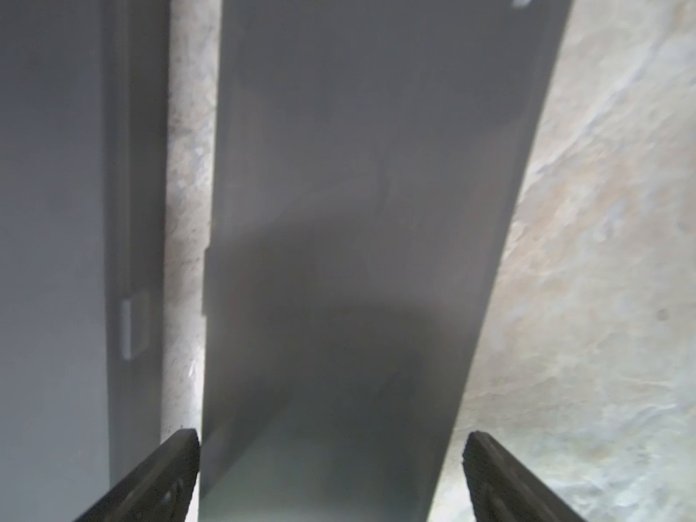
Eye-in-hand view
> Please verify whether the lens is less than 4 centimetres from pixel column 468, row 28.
No
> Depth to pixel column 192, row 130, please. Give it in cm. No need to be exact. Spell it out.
Nine centimetres
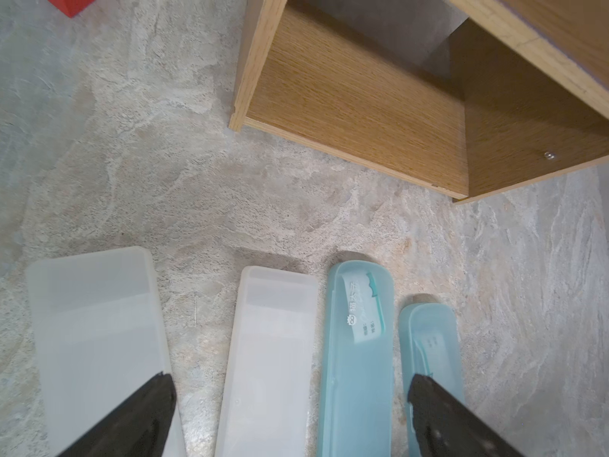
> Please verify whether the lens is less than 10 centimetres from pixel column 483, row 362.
No
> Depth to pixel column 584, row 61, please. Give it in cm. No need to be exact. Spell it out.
Sixteen centimetres
